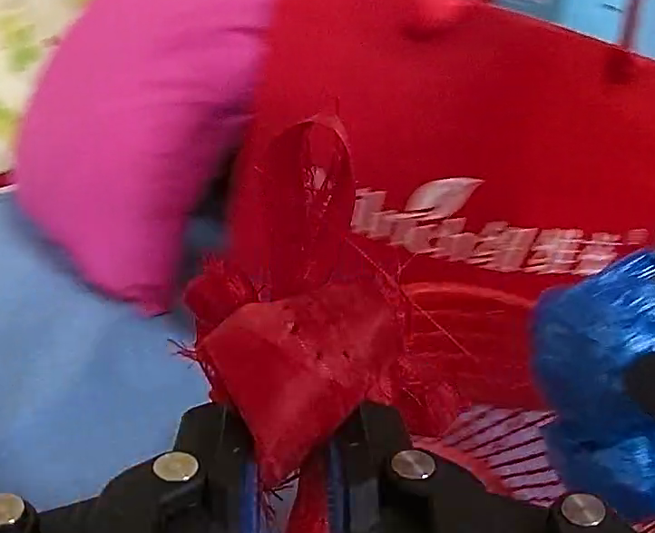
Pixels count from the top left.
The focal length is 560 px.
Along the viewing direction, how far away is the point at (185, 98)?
47.2 centimeters

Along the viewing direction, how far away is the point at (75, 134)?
50.4 centimeters

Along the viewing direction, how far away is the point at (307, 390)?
8.7 centimeters

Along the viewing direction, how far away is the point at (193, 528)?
7.4 centimeters

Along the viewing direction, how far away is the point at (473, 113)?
31.6 centimeters

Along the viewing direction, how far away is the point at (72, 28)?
58.0 centimeters

